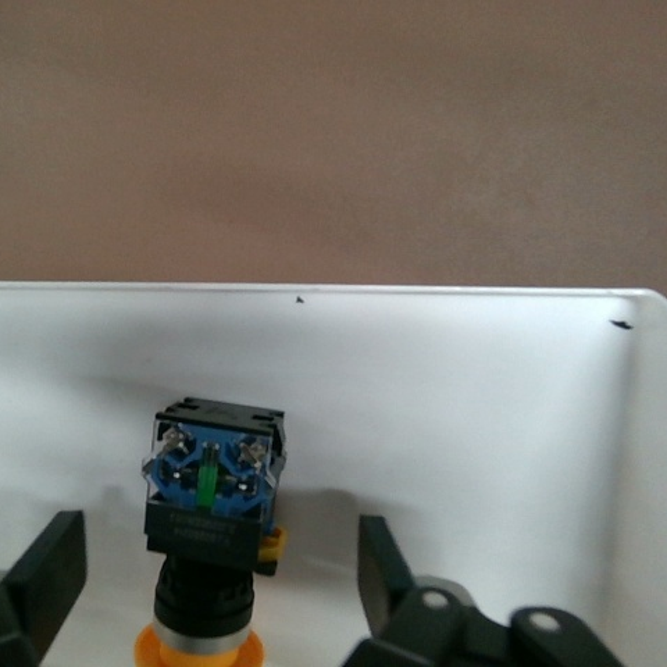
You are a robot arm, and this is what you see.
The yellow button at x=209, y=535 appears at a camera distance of 5.2 inches.
